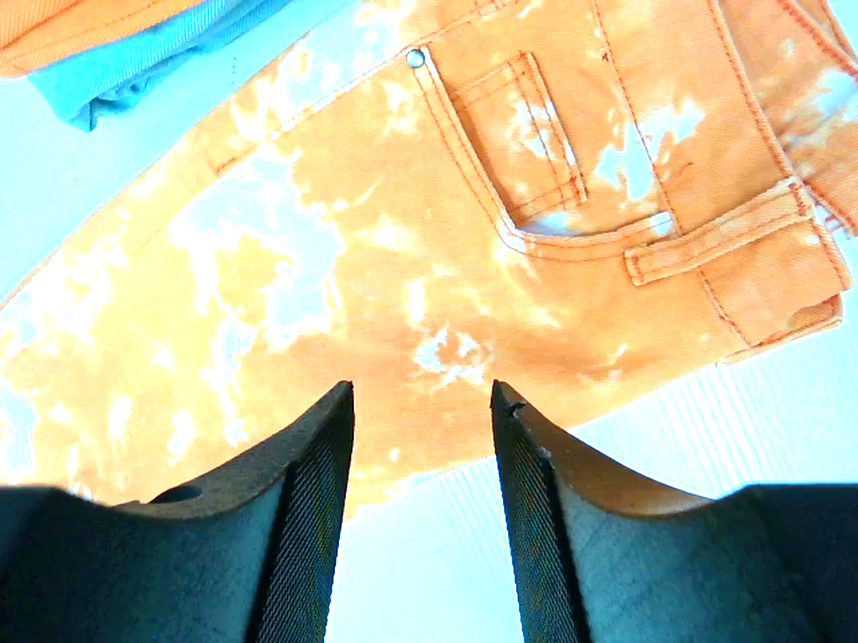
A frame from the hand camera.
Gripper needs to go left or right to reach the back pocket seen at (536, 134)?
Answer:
right
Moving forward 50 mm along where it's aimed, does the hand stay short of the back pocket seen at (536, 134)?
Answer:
yes
